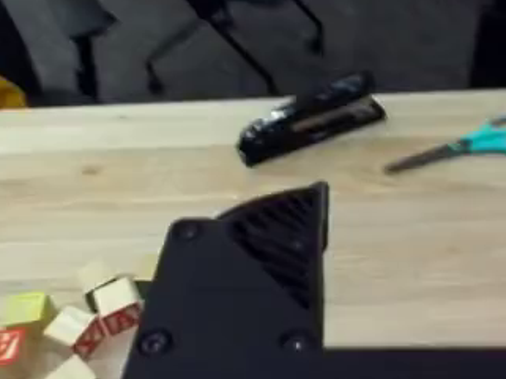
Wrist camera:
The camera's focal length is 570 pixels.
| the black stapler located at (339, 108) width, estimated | 5.8 cm |
